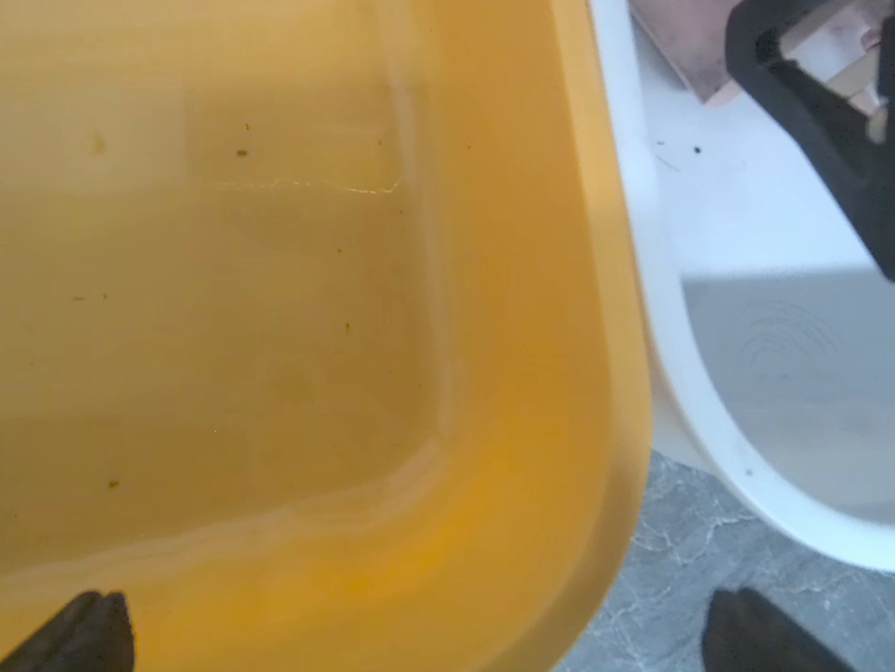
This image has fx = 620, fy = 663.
Moving straight along its axis, the tool tip reaches the level of the yellow tub @ (76, 205) after 0.092 m.
The off-center distance of the yellow tub @ (76, 205) from the gripper centerline is 0.089 m left.
Seen from the wrist camera, the yellow tub @ (76, 205) sits off the gripper axis vertically, at 0.026 m up.
